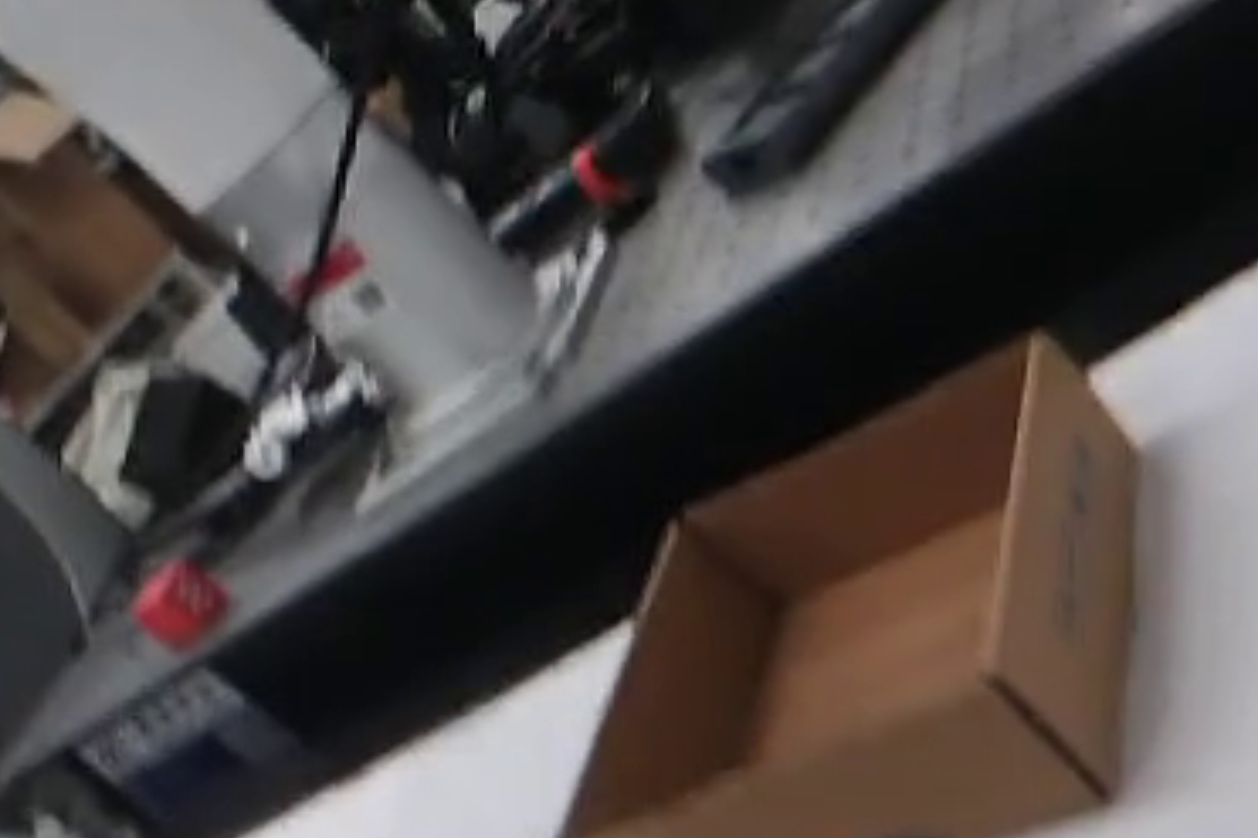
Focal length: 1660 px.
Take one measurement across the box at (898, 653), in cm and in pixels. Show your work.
True size ≈ 16.9 cm
Opposite edges: (569, 818), (1130, 538)
Size in the image = sqrt((1130 - 569)^2 + (818 - 538)^2) = 627 px
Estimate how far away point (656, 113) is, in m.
1.031
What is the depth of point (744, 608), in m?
0.552
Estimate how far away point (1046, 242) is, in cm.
63.8
